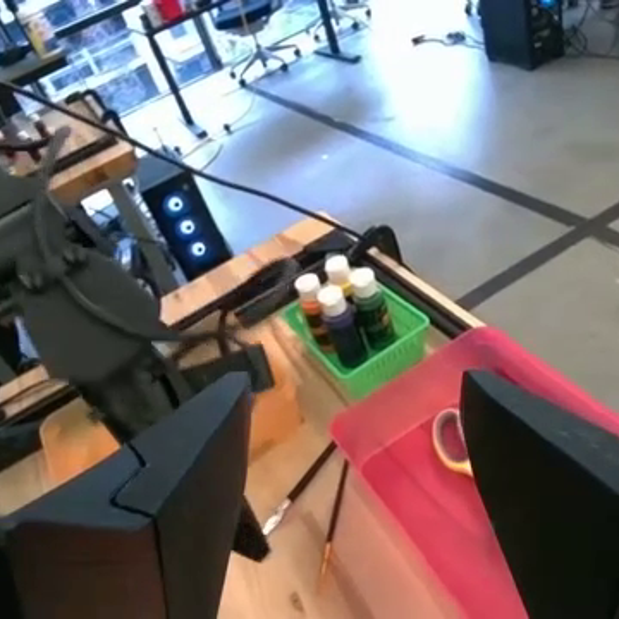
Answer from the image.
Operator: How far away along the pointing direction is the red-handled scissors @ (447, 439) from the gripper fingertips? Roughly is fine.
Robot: 14 in
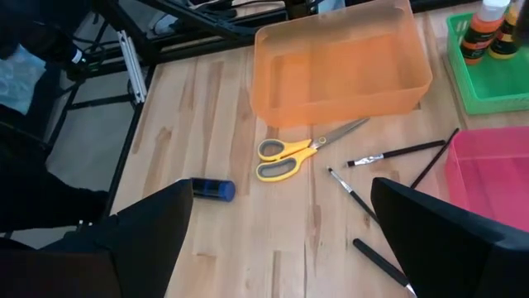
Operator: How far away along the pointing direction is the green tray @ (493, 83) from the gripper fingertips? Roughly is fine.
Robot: 12 in
